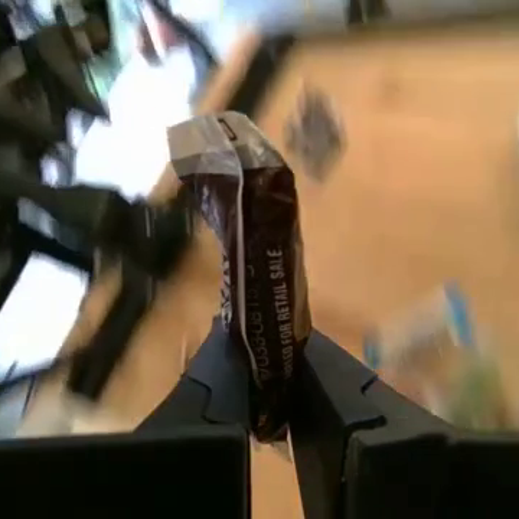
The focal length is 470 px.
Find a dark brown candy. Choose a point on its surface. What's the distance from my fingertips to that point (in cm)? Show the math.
Where the fingertips would meet: pixel (278, 338), depth ≈ 10.9 cm
Dark brown candy: pixel (234, 172), depth ≈ 7.8 cm
Forward = object depth - fingertip depth = 7.8 - 10.9 = -3.1 cm
Right of the fingertips ≈ -1.0 cm
Down from the fingertips ≈ -3.3 cm
Straight-line distance = sqrt(forward^2 + right^2 + down^2) = sqrt((-3.1)^2 + (-1.0)^2 + (-3.3)^2) = 4.6 cm
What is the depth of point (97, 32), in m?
0.330
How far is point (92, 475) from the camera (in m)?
0.035
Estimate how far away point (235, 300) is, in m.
0.081
